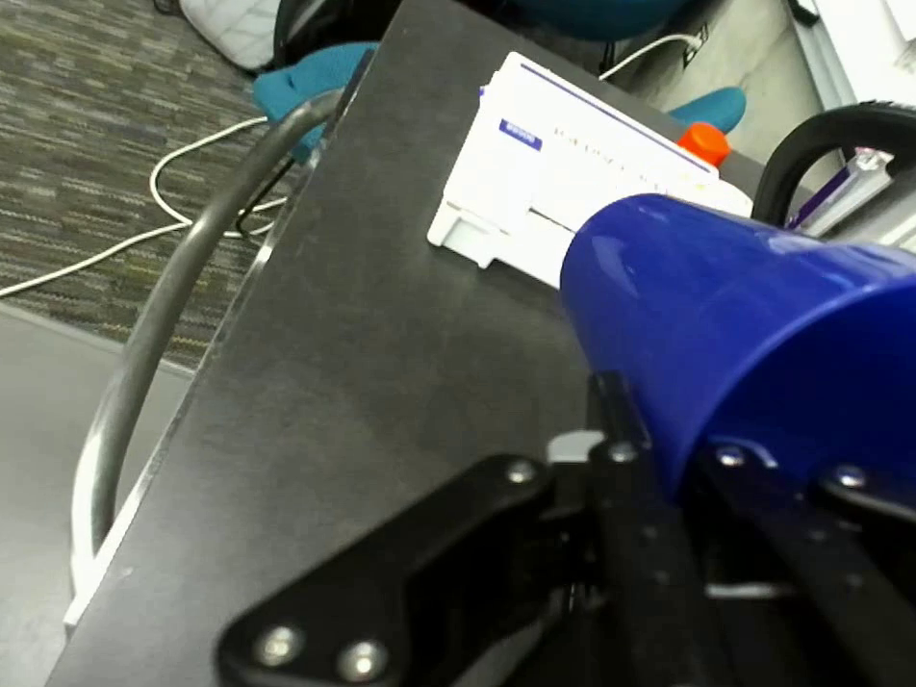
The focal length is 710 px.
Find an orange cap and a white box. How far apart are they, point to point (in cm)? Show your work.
Orange cap: pixel (706, 141), depth ≈ 76.9 cm
White box: pixel (555, 153), depth ≈ 55.9 cm
Gap in the image plane ≈ 19.2 cm
Depth gap = 76.9 − 55.9 = 21.0 cm
Distance = √(gap in the image plane² + depth gap²) = √(19.2² + 21.0²) = 28.5 cm
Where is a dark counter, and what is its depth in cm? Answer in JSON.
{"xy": [392, 385], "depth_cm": 44.2}
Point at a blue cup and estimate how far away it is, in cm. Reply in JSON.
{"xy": [690, 279], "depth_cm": 15.8}
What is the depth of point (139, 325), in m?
0.50
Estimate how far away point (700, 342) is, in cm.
13.8
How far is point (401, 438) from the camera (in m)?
0.42
